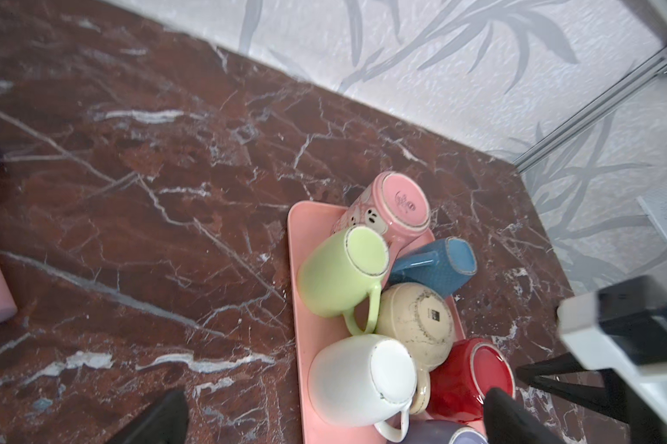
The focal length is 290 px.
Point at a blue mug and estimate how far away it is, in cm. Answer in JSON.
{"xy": [440, 265], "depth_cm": 37.3}
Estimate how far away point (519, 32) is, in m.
0.579
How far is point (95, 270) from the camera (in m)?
0.281
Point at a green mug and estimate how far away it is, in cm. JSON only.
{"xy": [341, 274], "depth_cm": 30.5}
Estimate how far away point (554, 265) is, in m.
0.708
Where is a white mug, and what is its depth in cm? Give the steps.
Location: (361, 375)
Endpoints: (350, 426), (377, 335)
Apparent size = √((377 − 350)² + (426 − 335)²) = 95 px
Physical size ≈ 8.8 cm
Distance = focal length × physical size / apparent size = 290 × 8.8 / 95 = 26.9 cm
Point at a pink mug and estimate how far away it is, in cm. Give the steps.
Location: (390, 206)
Endpoints: (360, 195), (412, 241)
Apparent size = √((412 − 360)² + (241 − 195)²) = 69 px
Physical size ≈ 8.1 cm
Distance = focal length × physical size / apparent size = 290 × 8.1 / 69 = 34.0 cm
